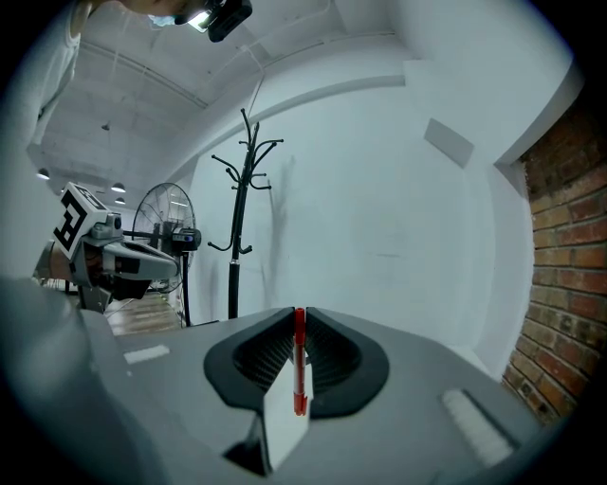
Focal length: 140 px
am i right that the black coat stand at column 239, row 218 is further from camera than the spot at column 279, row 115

No

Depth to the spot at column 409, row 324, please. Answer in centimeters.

Approx. 44.8 cm

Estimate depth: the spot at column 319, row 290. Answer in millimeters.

Approx. 641 mm

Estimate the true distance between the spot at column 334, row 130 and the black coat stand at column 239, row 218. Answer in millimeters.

Approx. 710 mm

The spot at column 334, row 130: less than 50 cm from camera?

No

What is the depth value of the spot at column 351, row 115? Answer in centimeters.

Approx. 65.4 cm

